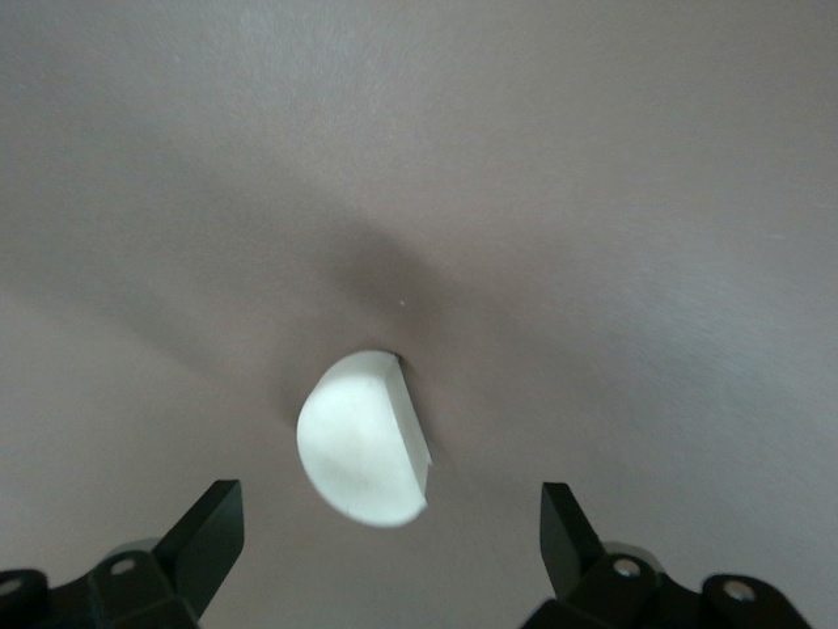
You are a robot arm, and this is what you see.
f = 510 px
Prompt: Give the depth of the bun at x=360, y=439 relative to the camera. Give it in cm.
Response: 18.8

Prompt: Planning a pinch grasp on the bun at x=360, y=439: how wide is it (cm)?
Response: 4.9

